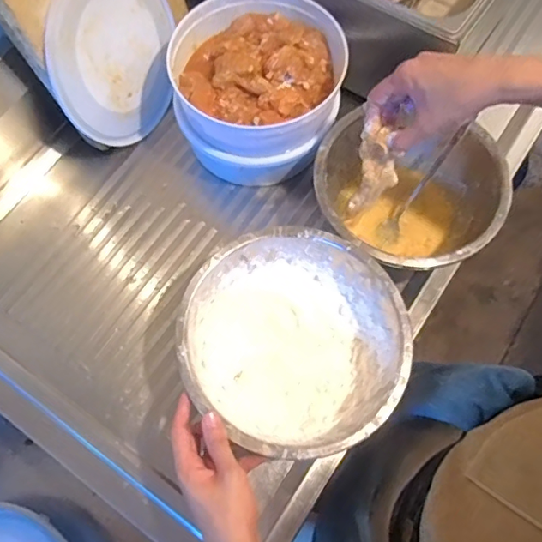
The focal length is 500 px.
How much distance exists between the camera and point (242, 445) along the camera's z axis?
46.3 cm

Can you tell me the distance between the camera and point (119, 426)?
555 millimetres

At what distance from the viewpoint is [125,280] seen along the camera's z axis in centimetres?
63.2

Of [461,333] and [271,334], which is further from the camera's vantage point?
[461,333]

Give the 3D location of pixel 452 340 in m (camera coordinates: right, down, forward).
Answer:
(0.483, 0.189, 1.361)

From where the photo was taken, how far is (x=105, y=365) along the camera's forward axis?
0.582 metres

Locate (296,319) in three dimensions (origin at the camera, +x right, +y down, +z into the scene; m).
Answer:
(0.030, 0.059, 0.602)

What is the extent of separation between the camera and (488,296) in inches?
58.35

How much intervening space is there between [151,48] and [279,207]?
0.892 feet

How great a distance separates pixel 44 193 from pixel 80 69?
18.4cm

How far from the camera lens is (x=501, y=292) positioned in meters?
1.481

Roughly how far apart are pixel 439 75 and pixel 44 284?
50.9cm

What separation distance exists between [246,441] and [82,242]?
1.164 ft

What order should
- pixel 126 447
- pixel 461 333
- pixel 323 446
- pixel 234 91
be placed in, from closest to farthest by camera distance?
1. pixel 323 446
2. pixel 126 447
3. pixel 234 91
4. pixel 461 333

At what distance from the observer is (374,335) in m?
0.566

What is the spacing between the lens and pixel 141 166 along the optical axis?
68.8 centimetres

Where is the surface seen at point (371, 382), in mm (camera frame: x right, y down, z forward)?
(108, 121, 541)

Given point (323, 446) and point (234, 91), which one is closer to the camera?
point (323, 446)

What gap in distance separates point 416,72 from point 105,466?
1.700 feet

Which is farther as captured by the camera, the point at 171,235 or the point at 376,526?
the point at 171,235

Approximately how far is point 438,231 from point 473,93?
0.738ft

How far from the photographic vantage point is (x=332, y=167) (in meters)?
0.638

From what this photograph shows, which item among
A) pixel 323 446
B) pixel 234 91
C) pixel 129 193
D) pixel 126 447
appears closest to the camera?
pixel 323 446
